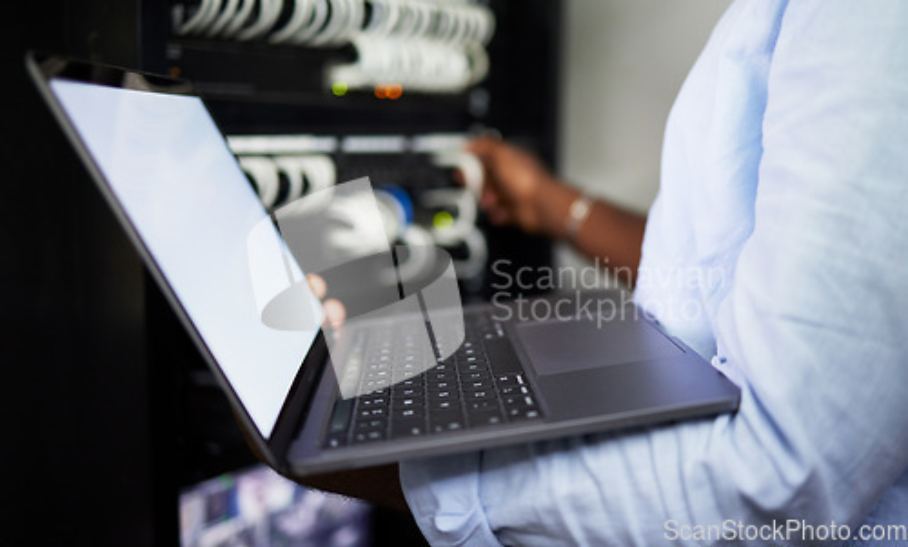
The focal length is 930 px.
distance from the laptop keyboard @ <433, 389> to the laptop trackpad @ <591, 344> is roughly 10.1 cm
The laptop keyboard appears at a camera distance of 45.7 cm.
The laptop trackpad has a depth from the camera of 50.8 cm.
